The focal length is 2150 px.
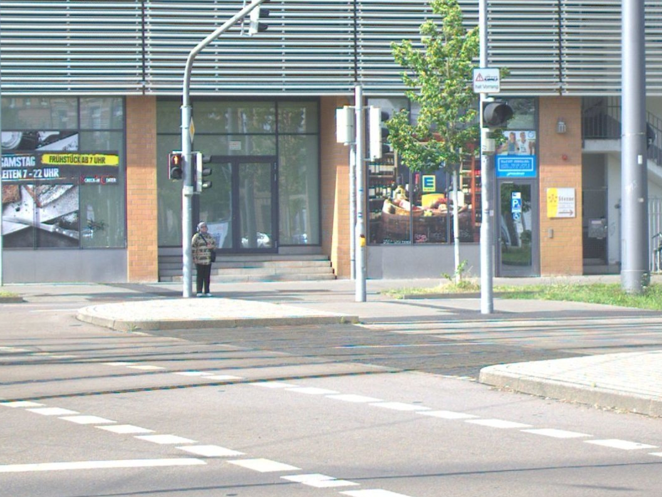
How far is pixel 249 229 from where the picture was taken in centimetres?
5628

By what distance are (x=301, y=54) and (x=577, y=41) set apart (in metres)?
7.21

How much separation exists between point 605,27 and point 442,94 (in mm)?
10284

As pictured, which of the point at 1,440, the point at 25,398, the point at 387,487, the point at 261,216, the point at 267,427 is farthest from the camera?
the point at 261,216

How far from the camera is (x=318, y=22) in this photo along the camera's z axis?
176 ft

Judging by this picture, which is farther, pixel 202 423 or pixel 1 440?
pixel 202 423

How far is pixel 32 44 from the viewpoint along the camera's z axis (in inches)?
2066

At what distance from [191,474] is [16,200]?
42.0 m

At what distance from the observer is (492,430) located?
14091mm

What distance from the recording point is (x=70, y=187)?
175 feet

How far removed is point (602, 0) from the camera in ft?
181

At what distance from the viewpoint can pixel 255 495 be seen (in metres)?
10.9

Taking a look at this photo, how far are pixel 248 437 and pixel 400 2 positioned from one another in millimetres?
41490

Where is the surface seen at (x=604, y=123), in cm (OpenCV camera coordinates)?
(751, -340, 5891)

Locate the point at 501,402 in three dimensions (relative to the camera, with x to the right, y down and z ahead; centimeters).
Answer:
(127, 114, 1603)

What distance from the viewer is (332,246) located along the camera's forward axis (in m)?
56.7

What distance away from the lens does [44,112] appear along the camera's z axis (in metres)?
53.3

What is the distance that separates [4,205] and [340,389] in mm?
37122

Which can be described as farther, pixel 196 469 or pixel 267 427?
pixel 267 427

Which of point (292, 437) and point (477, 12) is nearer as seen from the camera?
point (292, 437)

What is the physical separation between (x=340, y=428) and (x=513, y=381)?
12.2 ft

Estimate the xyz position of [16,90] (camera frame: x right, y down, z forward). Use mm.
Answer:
(-7467, -3715, 50846)

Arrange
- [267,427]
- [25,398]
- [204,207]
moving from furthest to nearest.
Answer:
[204,207] > [25,398] > [267,427]
